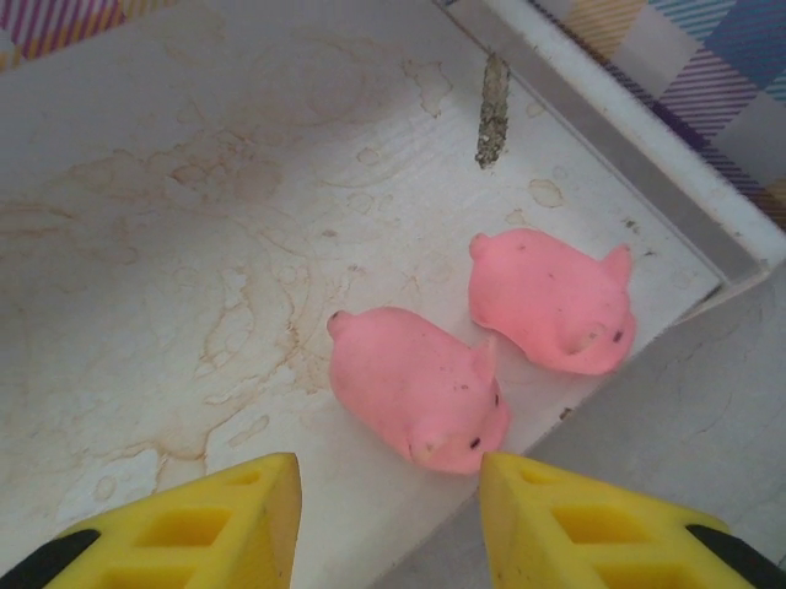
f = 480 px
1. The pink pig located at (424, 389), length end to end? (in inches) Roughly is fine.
2
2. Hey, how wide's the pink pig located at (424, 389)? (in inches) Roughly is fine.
1
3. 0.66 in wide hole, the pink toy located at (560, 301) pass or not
no
